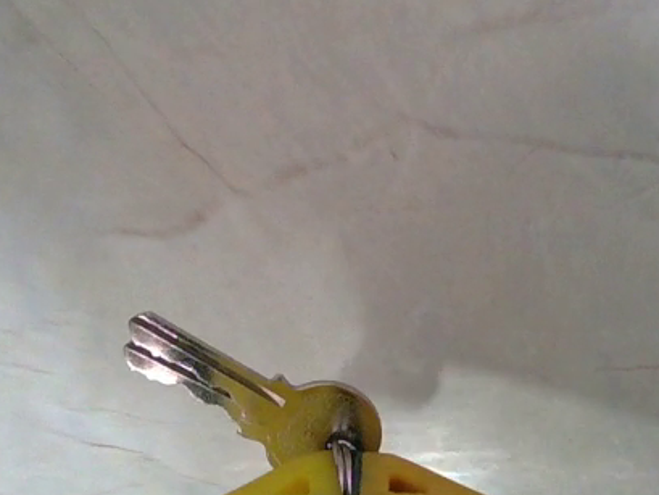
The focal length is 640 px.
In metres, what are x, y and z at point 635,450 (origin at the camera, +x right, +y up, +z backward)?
(0.052, -0.035, -0.106)

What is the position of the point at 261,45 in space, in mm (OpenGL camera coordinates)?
(-12, 37, -116)

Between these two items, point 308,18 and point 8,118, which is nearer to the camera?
point 308,18

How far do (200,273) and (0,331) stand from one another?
2.29 inches

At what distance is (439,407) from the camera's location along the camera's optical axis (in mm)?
117

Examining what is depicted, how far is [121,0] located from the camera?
0.124 metres

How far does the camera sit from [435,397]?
11.7 cm

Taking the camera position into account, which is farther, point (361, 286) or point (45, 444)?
point (45, 444)

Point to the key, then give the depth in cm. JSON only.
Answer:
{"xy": [237, 384], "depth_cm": 10.5}

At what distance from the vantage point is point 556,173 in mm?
103

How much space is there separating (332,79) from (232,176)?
27mm

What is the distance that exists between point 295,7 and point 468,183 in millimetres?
44

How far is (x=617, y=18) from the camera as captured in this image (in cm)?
9.6

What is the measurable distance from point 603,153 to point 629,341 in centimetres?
3.1

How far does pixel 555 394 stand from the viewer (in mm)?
109

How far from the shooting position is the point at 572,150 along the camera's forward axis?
10.1cm

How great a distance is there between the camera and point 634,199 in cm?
10.0
